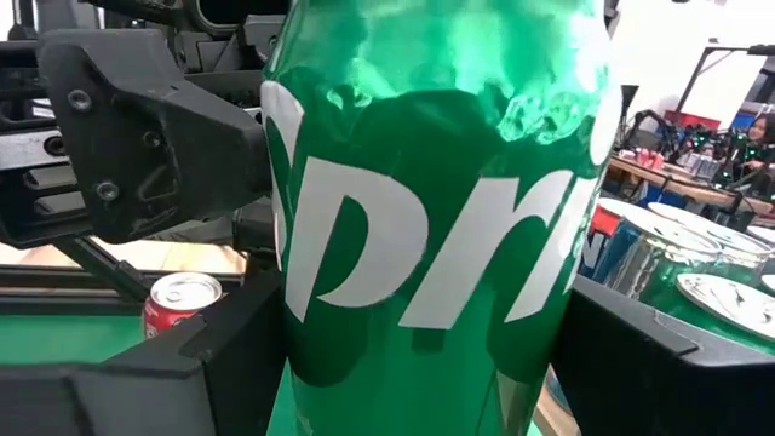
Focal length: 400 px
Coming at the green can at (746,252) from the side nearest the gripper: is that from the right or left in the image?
Left.
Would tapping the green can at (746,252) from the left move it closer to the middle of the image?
No.
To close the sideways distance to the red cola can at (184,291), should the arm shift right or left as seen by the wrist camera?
Left.
